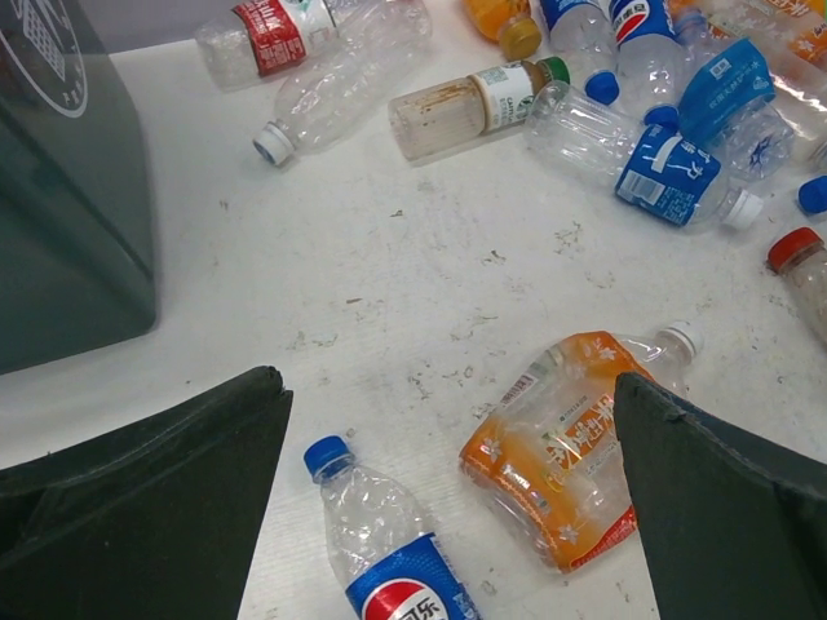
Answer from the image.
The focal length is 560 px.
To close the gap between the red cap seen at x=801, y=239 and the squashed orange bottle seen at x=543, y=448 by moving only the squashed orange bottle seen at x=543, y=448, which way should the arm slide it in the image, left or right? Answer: right
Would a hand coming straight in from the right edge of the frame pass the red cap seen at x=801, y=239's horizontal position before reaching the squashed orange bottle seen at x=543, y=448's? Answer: yes
